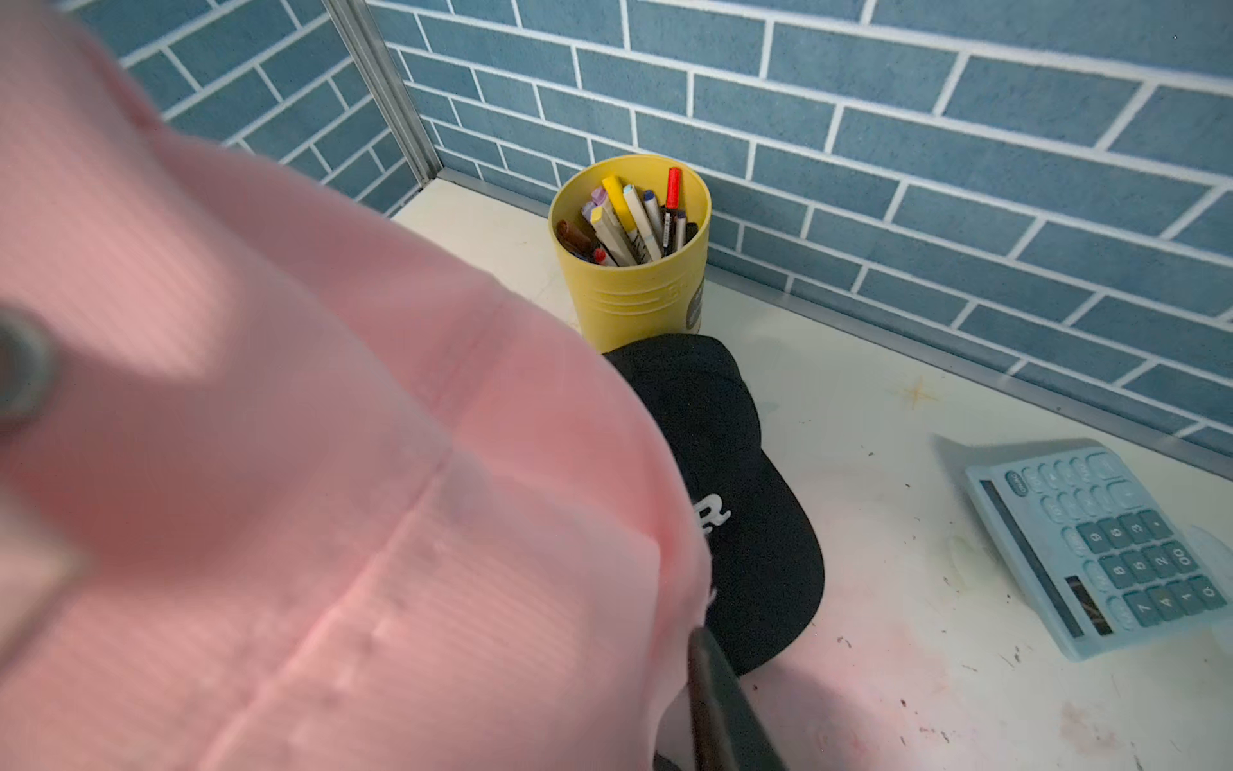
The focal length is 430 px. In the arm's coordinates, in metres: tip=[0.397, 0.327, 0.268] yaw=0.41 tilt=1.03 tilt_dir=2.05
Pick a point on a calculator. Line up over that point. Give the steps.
Calculator: at (1111, 574)
Where the gripper would land: (662, 679)
Error right in the image ≈ 0.305 m
Error up in the image ≈ 0.058 m
Image right, in the arm's axes = (cos(yaw), sin(yaw)) = (cos(0.41), sin(0.41)) = (0.917, 0.399)
Image up, in the arm's axes = (-sin(yaw), cos(yaw)) = (-0.399, 0.917)
Move = error right × image right + error up × image up = 0.305 × (0.917, 0.399) + 0.058 × (-0.399, 0.917) = (0.257, 0.175) m
Goal = tip + move = (0.397, 0.327) + (0.257, 0.175) = (0.654, 0.502) m
Distance to move = √(0.257² + 0.175²) = 0.311 m
Lined up before the move (within 0.02 m)? 0.311 ≥ 0.02, so no
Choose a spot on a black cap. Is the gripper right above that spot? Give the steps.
Black cap: at (682, 373)
Where the gripper would land: (662, 679)
Error right in the image ≈ 0.025 m
Error up in the image ≈ 0.176 m
Image right, in the arm's axes = (cos(yaw), sin(yaw)) = (cos(0.41), sin(0.41)) = (0.917, 0.399)
Image up, in the arm's axes = (-sin(yaw), cos(yaw)) = (-0.399, 0.917)
Move = error right × image right + error up × image up = 0.025 × (0.917, 0.399) + 0.176 × (-0.399, 0.917) = (-0.047, 0.171) m
Goal = tip + move = (0.397, 0.327) + (-0.047, 0.171) = (0.350, 0.498) m
Distance to move = √((-0.047)² + 0.171²) = 0.177 m
Lined up (within 0.02 m)? 0.177 ≥ 0.02, so no
